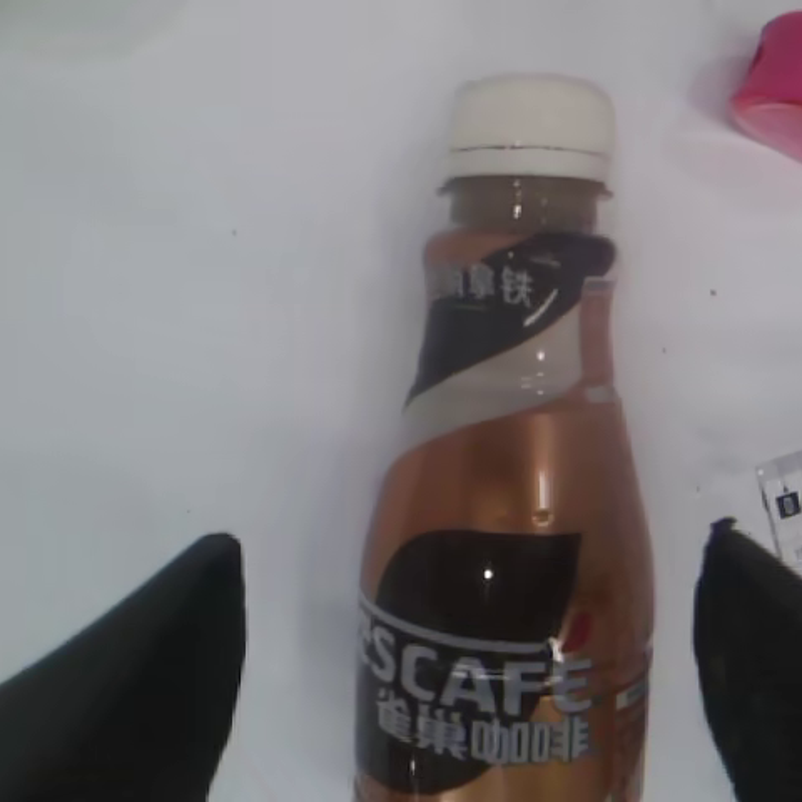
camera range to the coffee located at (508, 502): 5 in
